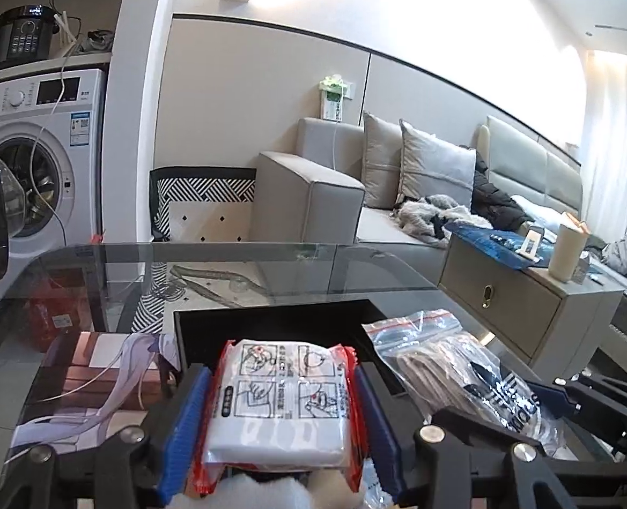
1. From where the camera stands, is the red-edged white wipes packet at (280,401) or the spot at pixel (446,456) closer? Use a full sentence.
Of the red-edged white wipes packet at (280,401) and the spot at pixel (446,456), the one in front from the camera's view is the spot at pixel (446,456).
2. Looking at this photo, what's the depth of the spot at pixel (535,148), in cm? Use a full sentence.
Measured from the camera, the spot at pixel (535,148) is 206.6 cm away.
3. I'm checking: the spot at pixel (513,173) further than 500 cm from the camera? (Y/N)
N
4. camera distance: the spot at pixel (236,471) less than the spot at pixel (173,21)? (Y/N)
Y
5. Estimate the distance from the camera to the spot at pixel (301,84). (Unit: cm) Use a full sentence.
The spot at pixel (301,84) is at a depth of 151.6 cm.
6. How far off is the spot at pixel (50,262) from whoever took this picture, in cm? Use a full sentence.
The spot at pixel (50,262) is at a depth of 40.6 cm.
